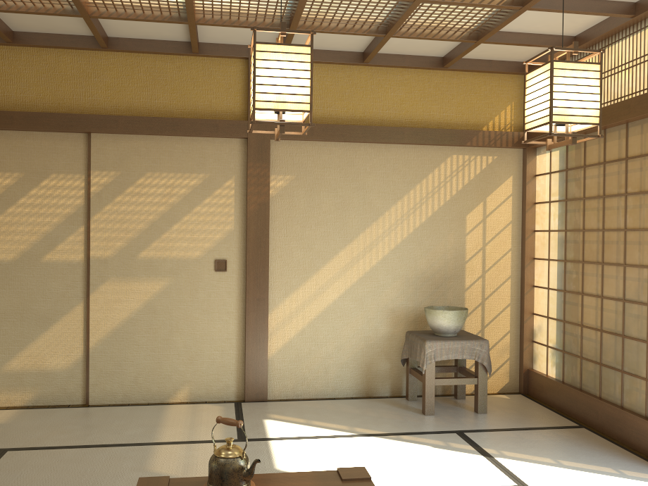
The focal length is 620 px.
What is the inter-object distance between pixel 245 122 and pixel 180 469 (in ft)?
9.22

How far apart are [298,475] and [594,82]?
6.78 feet

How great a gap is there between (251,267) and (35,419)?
1997mm

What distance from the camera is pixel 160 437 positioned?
14.1 ft

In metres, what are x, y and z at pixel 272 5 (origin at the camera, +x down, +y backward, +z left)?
(-1.60, -4.20, 0.35)

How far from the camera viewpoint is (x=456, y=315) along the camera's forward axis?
16.5 feet

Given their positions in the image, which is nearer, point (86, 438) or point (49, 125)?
point (86, 438)

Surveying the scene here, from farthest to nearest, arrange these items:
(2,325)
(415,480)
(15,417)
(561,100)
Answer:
1. (2,325)
2. (15,417)
3. (415,480)
4. (561,100)

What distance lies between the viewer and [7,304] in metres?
5.03

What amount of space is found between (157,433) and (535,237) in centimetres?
361

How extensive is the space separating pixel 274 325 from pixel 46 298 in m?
1.88

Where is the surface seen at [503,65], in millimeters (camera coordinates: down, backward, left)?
(-1585, -5601, -1610)

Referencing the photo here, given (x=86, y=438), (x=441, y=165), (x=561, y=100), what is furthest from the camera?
(x=441, y=165)

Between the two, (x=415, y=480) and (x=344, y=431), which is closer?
(x=415, y=480)

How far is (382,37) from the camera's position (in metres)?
4.75

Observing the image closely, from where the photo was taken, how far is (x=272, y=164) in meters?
5.34

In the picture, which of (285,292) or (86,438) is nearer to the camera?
(86,438)

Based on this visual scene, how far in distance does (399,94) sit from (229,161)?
1609mm

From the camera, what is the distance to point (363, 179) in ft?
18.0

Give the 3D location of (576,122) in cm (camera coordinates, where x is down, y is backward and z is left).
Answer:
(-48, -248, -100)

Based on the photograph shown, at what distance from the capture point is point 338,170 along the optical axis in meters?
5.44

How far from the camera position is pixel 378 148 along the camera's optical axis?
5.49 meters

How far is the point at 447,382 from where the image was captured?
4953 millimetres
